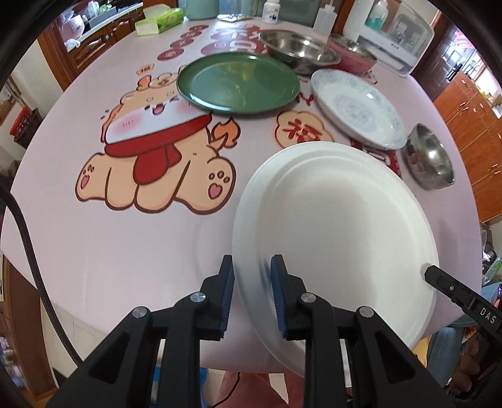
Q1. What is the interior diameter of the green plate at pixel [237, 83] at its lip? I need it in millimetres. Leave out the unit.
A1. 159

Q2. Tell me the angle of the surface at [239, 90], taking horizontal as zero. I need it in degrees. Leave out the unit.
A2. 1

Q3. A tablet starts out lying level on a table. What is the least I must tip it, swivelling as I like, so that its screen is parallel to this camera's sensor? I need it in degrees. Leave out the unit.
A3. 21

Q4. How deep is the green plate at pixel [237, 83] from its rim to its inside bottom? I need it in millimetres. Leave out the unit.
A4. 13

